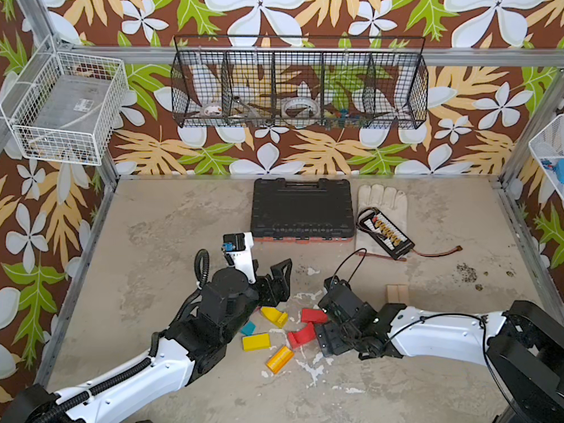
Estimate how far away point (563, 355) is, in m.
0.485
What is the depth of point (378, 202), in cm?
115.3
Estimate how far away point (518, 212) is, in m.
1.209
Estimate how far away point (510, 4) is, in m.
0.870
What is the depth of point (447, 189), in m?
1.219
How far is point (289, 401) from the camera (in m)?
0.836
